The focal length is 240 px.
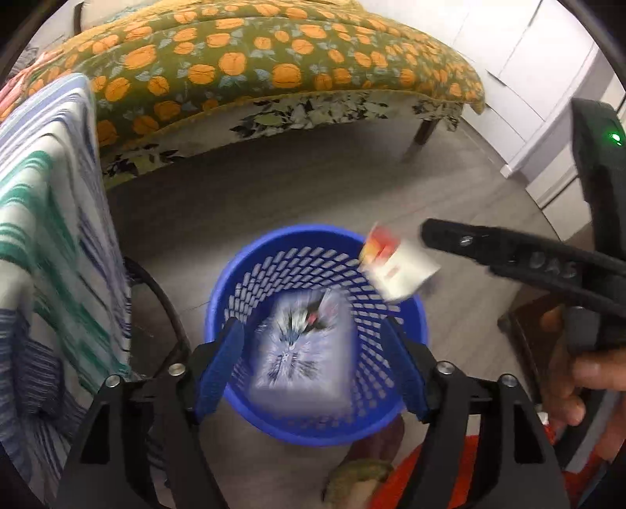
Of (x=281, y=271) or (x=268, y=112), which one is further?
(x=268, y=112)

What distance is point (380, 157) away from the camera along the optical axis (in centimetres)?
79.6

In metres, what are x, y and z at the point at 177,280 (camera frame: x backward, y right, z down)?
(-0.467, -0.297, 0.040)

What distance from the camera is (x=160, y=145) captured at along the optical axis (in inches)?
14.21

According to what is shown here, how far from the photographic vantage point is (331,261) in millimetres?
348

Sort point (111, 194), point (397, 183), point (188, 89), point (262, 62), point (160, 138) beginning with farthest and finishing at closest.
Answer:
point (397, 183) > point (111, 194) > point (160, 138) > point (262, 62) > point (188, 89)

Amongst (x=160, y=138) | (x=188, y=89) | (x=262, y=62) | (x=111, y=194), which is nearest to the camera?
(x=188, y=89)

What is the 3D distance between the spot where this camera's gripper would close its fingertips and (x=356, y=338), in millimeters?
301

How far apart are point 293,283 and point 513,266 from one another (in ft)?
1.175

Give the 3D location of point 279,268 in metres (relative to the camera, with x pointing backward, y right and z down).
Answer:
(-0.343, -0.047, 0.010)

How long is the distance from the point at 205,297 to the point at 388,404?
403 mm

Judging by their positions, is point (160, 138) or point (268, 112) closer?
point (160, 138)

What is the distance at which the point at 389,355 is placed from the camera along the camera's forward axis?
0.097 meters

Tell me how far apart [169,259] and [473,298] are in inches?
33.37

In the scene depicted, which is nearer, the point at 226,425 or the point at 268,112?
the point at 226,425

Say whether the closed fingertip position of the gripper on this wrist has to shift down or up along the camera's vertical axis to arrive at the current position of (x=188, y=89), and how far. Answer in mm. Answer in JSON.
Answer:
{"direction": "up", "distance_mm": 279}

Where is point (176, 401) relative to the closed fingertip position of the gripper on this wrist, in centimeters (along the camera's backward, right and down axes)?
(7.6, -4.0, 0.7)

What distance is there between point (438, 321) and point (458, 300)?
107 mm

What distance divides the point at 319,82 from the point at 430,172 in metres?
0.692

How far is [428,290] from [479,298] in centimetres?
22.1

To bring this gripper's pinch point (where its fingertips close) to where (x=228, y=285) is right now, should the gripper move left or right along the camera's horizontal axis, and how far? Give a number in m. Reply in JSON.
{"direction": "left", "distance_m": 0.091}

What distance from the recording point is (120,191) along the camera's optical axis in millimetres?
519

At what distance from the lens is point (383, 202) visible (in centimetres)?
69.1

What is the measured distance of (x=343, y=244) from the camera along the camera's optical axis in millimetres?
310

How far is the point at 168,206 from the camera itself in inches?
21.07

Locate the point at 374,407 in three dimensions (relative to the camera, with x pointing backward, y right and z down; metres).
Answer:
(-0.245, 0.074, 0.176)

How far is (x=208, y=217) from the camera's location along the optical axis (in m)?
0.547
